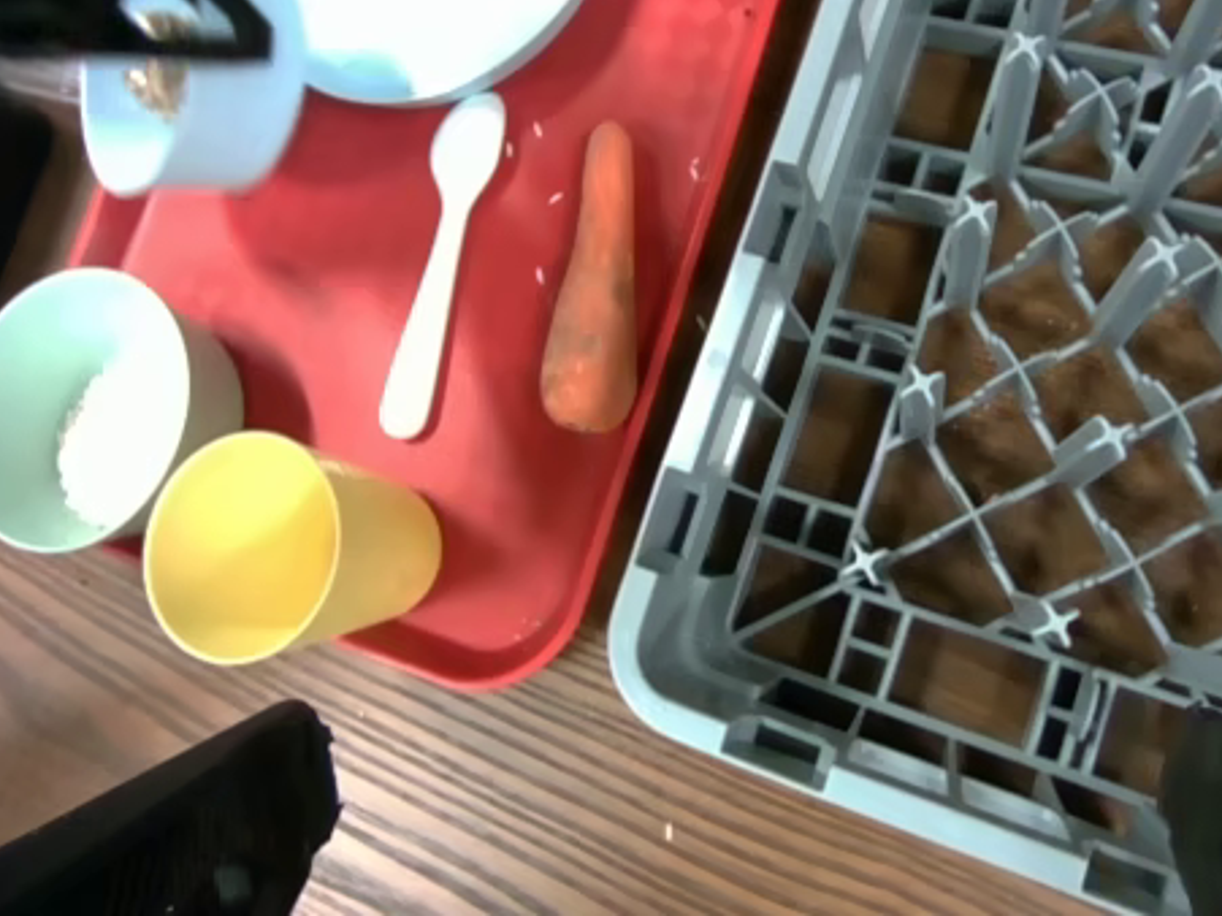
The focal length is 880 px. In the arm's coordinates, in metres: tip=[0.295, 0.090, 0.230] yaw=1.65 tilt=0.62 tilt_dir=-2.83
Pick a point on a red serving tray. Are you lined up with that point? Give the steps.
Red serving tray: pixel (285, 264)
Where the gripper would land if lowered vertically: (852, 633)
Offset right in the image ≈ -0.258 m
Offset up in the image ≈ 0.161 m
Image right, in the arm's axes = (cos(yaw), sin(yaw)) = (cos(1.65), sin(1.65)) = (-0.079, 0.997)
Image up, in the arm's axes = (-sin(yaw), cos(yaw)) = (-0.997, -0.079)
Move = offset right × image right + offset up × image up = -0.258 × (-0.079, 0.997) + 0.161 × (-0.997, -0.079) = (-0.140, -0.270) m
Goal = tip + move = (0.295, 0.090) + (-0.140, -0.270) = (0.155, -0.180) m
Distance to move = √((-0.140)² + (-0.270)²) = 0.304 m
Lined up (within 0.02 m)? 0.304 ≥ 0.02, so no
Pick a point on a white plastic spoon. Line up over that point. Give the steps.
White plastic spoon: pixel (472, 128)
Where the gripper would land if lowered vertically: (852, 633)
Offset right in the image ≈ -0.163 m
Offset up in the image ≈ 0.214 m
Image right, in the arm's axes = (cos(yaw), sin(yaw)) = (cos(1.65), sin(1.65)) = (-0.079, 0.997)
Image up, in the arm's axes = (-sin(yaw), cos(yaw)) = (-0.997, -0.079)
Move = offset right × image right + offset up × image up = -0.163 × (-0.079, 0.997) + 0.214 × (-0.997, -0.079) = (-0.200, -0.179) m
Goal = tip + move = (0.295, 0.090) + (-0.200, -0.179) = (0.095, -0.089) m
Distance to move = √((-0.200)² + (-0.179)²) = 0.268 m
Lined up before moving (within 0.02 m)? 0.268 ≥ 0.02, so no
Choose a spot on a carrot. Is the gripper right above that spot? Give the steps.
Carrot: pixel (594, 331)
Where the gripper would land if lowered vertically: (852, 633)
Offset right in the image ≈ -0.095 m
Offset up in the image ≈ 0.111 m
Image right, in the arm's axes = (cos(yaw), sin(yaw)) = (cos(1.65), sin(1.65)) = (-0.079, 0.997)
Image up, in the arm's axes = (-sin(yaw), cos(yaw)) = (-0.997, -0.079)
Move = offset right × image right + offset up × image up = -0.095 × (-0.079, 0.997) + 0.111 × (-0.997, -0.079) = (-0.103, -0.103) m
Goal = tip + move = (0.295, 0.090) + (-0.103, -0.103) = (0.192, -0.013) m
Distance to move = √((-0.103)² + (-0.103)²) = 0.146 m
Lined up (within 0.02 m)? 0.146 ≥ 0.02, so no
